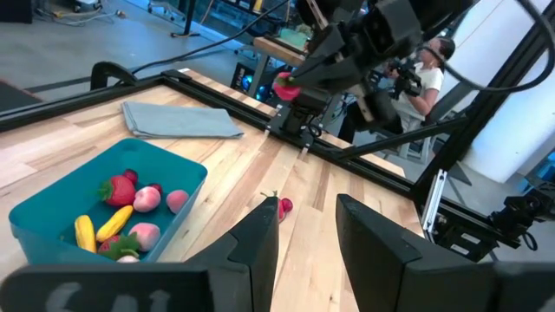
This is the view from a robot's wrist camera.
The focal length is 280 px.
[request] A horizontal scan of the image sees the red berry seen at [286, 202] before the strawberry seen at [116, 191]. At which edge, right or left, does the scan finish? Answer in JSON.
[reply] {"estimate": "left"}
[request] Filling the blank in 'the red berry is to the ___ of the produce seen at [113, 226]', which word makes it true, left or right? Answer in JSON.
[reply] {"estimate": "right"}
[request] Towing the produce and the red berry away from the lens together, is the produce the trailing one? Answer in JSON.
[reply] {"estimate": "yes"}
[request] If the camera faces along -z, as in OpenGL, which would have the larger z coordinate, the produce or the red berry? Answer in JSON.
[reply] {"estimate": "the produce"}
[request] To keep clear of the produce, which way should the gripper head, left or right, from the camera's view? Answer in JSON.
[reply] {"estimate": "right"}
